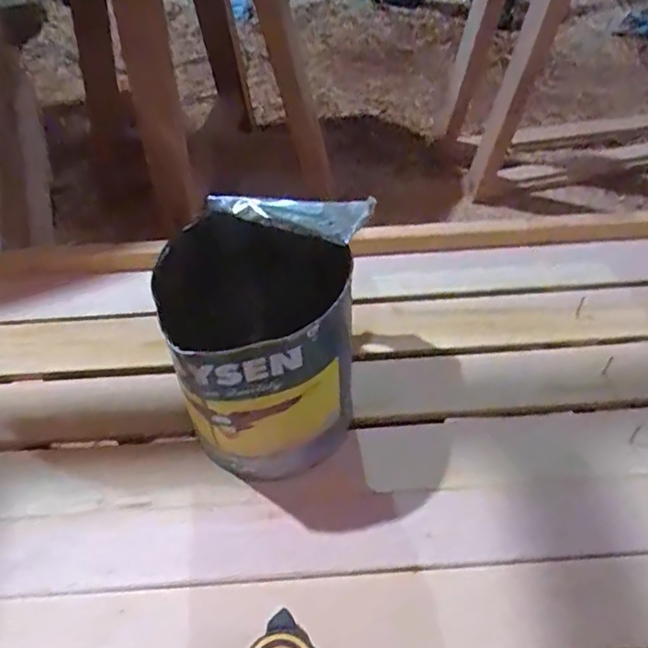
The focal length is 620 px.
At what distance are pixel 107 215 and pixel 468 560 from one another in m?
0.99

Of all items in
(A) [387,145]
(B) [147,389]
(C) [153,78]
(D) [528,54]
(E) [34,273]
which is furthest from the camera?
(A) [387,145]

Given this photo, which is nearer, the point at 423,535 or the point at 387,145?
the point at 423,535

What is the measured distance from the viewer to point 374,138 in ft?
4.17

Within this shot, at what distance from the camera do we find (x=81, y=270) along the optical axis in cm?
74.3

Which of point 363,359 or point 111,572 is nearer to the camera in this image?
point 111,572

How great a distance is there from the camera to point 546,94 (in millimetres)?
1446

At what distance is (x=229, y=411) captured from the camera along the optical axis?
494mm

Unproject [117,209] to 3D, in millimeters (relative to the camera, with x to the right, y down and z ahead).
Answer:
(-411, -228, 1228)

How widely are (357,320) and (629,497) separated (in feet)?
1.04

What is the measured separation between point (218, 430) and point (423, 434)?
0.21 m

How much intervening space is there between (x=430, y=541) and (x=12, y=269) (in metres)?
0.56

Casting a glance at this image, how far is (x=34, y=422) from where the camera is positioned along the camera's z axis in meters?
0.64

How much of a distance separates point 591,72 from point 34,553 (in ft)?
5.28

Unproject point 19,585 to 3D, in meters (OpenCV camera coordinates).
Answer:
(-0.261, 0.224, 0.529)

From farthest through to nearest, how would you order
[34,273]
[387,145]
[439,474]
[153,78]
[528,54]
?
[387,145] → [153,78] → [528,54] → [34,273] → [439,474]

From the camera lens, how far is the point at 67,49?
158.1cm

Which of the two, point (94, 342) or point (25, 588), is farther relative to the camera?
point (94, 342)

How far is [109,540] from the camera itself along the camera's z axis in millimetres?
548

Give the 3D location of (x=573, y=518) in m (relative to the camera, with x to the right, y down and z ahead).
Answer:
(0.223, 0.174, 0.551)

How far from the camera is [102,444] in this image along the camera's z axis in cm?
62.3

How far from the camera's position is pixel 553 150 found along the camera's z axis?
1230mm

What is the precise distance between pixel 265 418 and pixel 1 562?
27.2 cm
